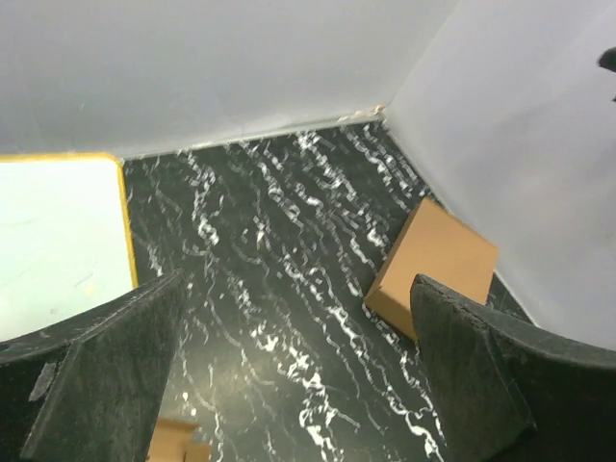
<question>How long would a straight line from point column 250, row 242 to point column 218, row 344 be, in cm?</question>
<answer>It's about 18.0 cm.</answer>
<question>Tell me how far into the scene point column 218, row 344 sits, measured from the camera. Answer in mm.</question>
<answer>Maybe 529 mm.</answer>
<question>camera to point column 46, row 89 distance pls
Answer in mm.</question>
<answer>Looks like 505 mm.</answer>
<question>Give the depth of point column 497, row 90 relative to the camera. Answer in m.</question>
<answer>Looks like 0.764 m.</answer>
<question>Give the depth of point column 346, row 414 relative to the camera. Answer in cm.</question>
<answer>It's roughly 53.8 cm from the lens.</answer>
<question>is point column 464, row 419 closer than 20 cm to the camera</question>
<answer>Yes.</answer>
